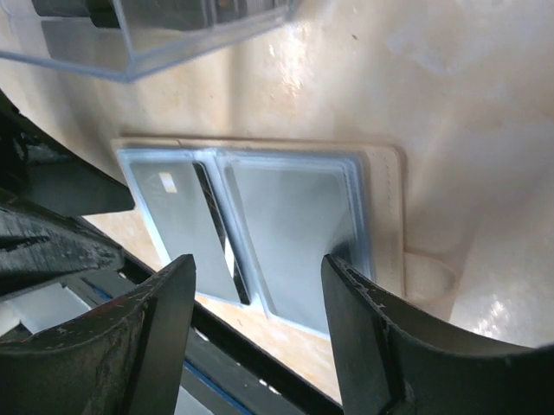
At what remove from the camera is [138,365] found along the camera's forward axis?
8.1 centimetres

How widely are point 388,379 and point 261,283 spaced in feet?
0.416

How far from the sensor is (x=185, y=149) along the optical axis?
178 mm

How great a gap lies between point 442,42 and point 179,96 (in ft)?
0.359

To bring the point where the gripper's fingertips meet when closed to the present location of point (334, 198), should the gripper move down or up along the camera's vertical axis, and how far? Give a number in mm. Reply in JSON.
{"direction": "up", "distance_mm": 25}

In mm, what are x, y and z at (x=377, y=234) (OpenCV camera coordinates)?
(38, 10, 140)

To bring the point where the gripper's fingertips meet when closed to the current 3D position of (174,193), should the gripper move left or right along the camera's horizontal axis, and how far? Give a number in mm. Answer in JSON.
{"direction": "left", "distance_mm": 47}

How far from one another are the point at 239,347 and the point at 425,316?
0.679 ft

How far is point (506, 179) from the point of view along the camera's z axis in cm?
10.5

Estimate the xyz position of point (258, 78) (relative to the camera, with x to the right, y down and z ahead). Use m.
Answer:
(-0.007, -0.047, 0.136)

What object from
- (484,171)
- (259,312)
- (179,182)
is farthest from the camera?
(259,312)

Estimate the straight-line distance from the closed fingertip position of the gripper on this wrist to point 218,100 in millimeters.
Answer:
67

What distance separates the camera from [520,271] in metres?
0.116

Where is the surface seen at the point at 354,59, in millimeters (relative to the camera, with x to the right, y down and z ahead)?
(23, -44, 112)

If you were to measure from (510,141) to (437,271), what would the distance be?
0.173ft

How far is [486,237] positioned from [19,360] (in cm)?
12.1

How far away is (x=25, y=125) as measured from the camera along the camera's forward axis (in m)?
0.203

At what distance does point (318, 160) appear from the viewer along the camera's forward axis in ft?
0.454

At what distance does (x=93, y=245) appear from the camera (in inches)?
6.91

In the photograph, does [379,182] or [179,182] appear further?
[179,182]

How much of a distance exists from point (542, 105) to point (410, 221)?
0.169 feet

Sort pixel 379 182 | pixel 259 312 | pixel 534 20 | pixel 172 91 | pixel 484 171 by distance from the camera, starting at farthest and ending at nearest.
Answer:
1. pixel 259 312
2. pixel 172 91
3. pixel 379 182
4. pixel 484 171
5. pixel 534 20

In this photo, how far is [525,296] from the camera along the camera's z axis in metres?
0.119

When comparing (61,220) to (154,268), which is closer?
(61,220)

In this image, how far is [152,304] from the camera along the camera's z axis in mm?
93

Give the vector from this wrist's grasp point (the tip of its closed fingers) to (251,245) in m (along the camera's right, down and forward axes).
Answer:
(-0.006, -0.002, 0.037)

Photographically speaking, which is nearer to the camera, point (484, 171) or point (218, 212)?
point (484, 171)
